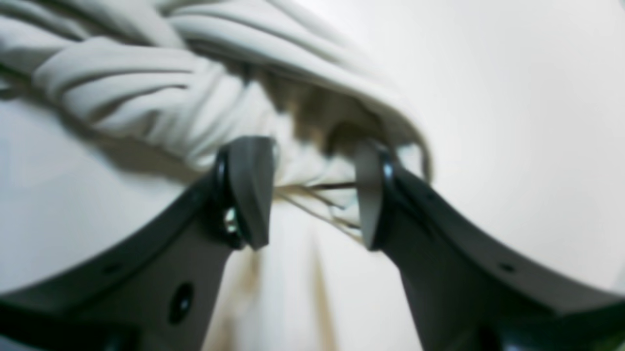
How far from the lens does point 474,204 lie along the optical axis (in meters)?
0.224

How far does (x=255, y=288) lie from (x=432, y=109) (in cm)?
19.1

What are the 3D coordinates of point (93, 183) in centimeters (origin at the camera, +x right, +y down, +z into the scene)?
(-13.9, 0.5, 16.8)

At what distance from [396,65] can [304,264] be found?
166 mm

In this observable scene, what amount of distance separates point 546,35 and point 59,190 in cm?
38.7

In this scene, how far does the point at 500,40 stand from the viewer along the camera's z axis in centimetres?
21.9

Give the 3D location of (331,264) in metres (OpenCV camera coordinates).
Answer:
(0.013, 0.067, 0.202)

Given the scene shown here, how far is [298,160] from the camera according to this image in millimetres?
165

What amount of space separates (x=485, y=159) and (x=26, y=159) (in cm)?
32.4

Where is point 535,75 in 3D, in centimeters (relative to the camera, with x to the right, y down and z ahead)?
(19.1, -8.7, 22.7)

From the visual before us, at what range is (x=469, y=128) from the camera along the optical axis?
8.59 inches

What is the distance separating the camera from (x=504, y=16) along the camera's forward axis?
219mm

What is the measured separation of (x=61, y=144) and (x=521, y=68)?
13.57 inches

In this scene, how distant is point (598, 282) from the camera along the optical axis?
25.6 cm

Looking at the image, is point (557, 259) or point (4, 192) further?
point (557, 259)

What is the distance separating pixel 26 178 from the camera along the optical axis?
0.526ft

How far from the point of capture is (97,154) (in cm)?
16.7

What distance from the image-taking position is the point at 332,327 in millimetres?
205

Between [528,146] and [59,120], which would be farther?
[528,146]

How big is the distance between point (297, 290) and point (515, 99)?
0.782 ft

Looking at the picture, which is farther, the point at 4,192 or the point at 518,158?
the point at 518,158
